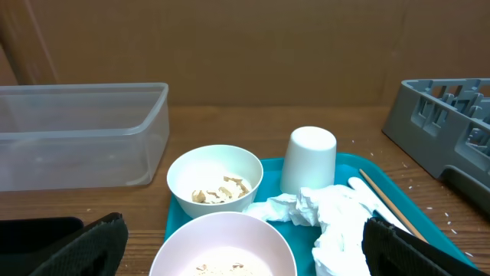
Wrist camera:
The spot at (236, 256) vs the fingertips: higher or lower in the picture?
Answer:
Lower
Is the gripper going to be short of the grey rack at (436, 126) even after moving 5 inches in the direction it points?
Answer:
Yes
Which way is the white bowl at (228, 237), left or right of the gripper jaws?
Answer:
Left
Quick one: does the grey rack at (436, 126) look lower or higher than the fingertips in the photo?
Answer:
Higher
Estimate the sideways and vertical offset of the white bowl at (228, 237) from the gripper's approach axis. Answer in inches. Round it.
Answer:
Left by 1 inch, down by 5 inches
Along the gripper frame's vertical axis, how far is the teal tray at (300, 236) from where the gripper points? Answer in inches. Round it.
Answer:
Down by 6 inches
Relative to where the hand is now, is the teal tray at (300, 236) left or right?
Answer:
Right
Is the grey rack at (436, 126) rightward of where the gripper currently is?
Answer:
Yes
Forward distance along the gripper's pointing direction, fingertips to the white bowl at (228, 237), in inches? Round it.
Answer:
4 inches
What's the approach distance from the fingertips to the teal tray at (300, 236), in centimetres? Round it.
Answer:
14 centimetres
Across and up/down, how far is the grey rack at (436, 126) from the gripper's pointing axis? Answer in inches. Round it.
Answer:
Right by 12 inches / down by 3 inches
